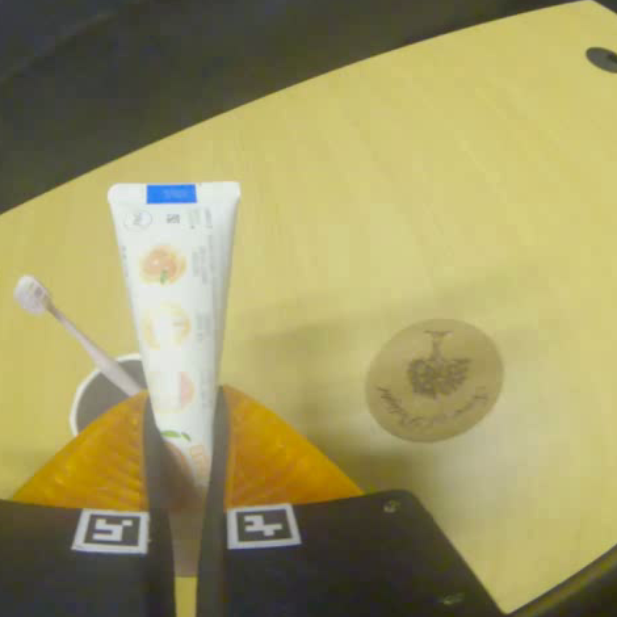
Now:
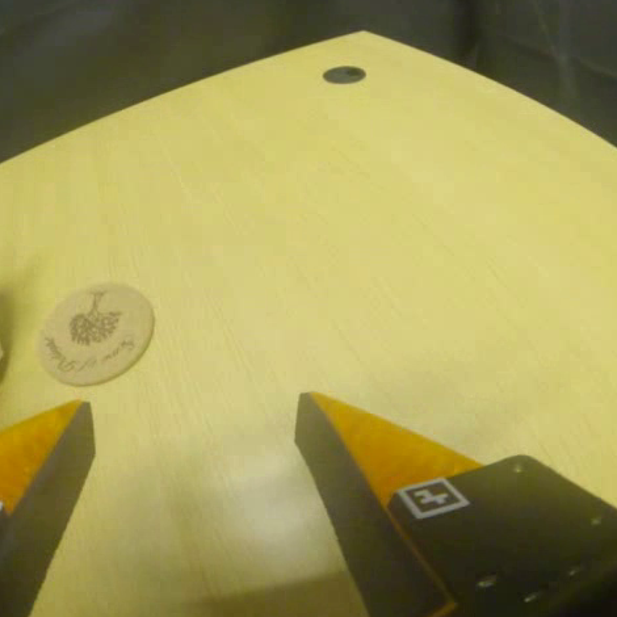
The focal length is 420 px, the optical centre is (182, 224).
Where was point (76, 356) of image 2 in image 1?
[422, 411]
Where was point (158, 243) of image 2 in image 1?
[489, 267]
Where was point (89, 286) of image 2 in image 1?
[423, 321]
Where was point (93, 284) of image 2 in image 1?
[426, 318]
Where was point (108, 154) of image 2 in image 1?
[377, 125]
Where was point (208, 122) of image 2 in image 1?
[486, 100]
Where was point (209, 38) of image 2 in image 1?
out of view
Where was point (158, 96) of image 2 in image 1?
[401, 49]
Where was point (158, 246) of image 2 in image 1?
[489, 271]
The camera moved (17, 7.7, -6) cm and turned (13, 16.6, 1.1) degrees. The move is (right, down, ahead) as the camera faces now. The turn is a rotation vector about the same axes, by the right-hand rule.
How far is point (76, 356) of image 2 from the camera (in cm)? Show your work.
Match in image 1: (422, 411)
Lens distortion: too large to triangulate
Depth by eye: about 27.5 cm
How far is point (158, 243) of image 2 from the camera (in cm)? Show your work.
Match in image 1: (489, 267)
Lens distortion: too large to triangulate
Depth by eye: about 35.1 cm
